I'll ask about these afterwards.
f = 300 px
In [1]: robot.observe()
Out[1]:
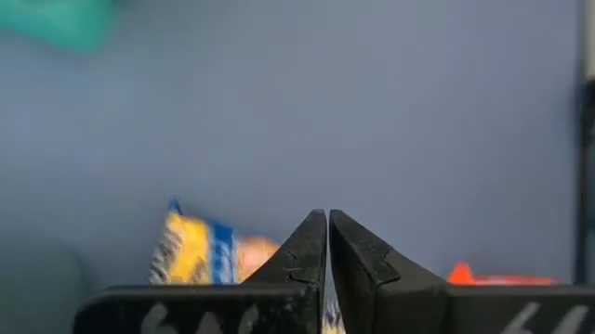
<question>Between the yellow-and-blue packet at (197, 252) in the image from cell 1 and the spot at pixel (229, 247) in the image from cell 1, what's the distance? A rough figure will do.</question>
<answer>2 centimeters</answer>
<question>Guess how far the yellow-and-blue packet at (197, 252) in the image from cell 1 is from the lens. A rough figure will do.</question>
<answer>21 centimeters</answer>
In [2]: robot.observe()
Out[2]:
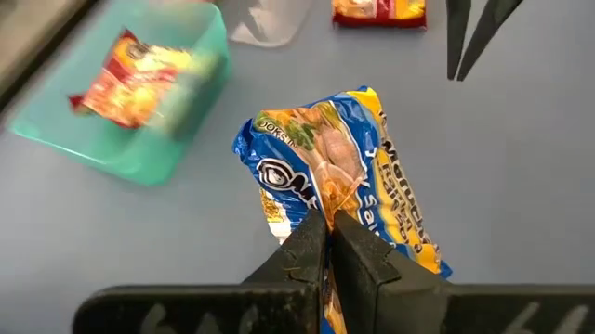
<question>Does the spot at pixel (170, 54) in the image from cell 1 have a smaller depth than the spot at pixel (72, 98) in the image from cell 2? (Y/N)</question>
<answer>Y</answer>
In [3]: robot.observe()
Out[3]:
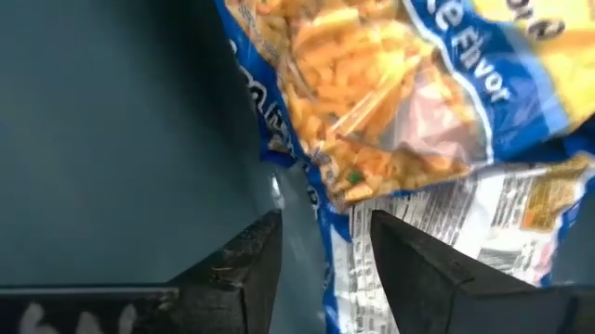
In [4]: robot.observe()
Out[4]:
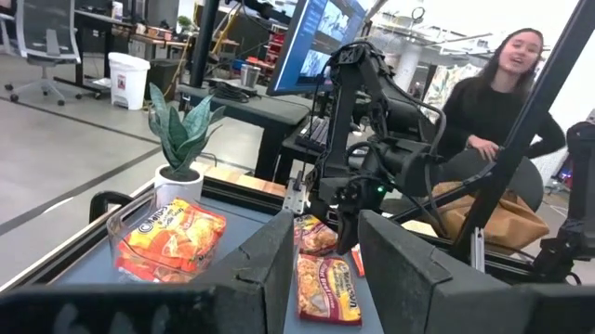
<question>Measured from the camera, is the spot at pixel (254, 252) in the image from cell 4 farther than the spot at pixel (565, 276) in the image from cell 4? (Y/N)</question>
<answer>N</answer>
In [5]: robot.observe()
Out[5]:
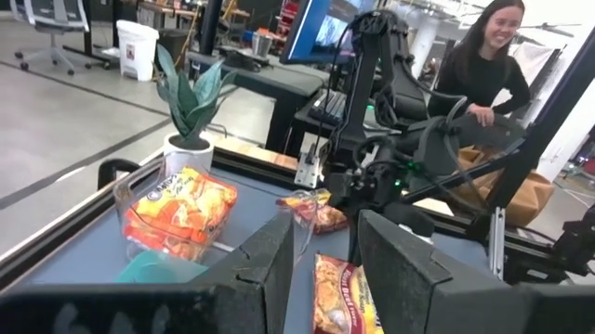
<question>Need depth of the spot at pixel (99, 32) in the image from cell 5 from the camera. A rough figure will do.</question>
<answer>392 centimeters</answer>
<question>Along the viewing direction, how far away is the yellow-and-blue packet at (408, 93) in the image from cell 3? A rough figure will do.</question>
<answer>8 centimeters</answer>
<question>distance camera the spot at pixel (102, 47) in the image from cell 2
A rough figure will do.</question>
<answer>31 centimeters</answer>
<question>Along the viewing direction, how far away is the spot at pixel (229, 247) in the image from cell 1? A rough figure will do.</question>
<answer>21 centimeters</answer>
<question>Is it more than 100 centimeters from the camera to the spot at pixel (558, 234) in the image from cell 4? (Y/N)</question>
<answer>N</answer>
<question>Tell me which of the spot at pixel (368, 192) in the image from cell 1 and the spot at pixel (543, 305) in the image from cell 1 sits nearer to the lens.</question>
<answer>The spot at pixel (543, 305) in the image from cell 1</answer>
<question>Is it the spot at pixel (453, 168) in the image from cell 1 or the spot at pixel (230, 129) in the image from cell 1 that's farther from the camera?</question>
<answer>The spot at pixel (453, 168) in the image from cell 1</answer>
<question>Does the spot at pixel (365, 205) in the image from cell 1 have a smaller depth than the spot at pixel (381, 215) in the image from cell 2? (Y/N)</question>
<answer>N</answer>
